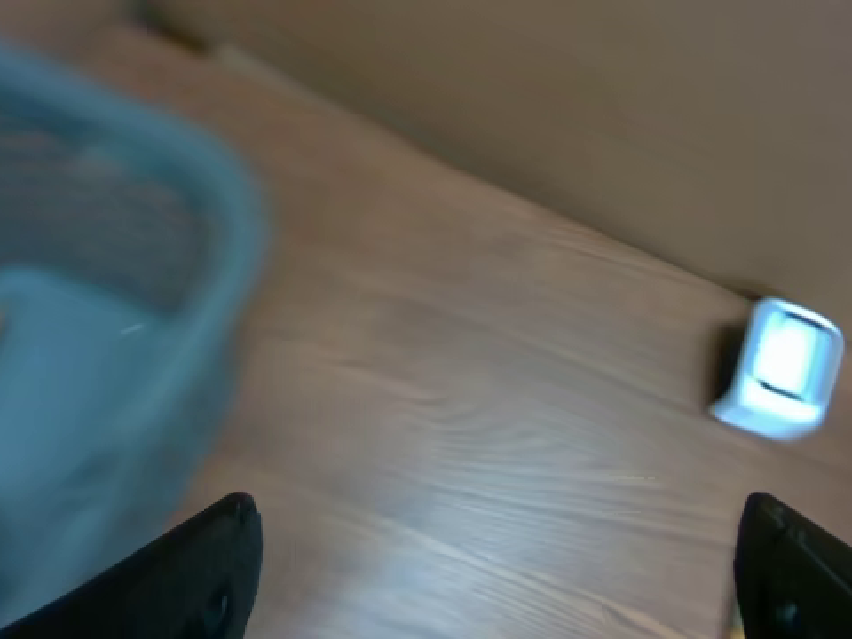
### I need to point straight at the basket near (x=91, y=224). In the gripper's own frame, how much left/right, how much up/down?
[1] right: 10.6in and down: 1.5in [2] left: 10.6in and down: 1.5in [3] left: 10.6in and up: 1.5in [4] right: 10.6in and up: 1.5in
2

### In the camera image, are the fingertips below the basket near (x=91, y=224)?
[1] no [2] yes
2

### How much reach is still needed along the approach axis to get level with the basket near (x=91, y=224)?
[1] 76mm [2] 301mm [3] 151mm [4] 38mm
2

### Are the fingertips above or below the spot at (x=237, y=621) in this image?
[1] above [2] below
1

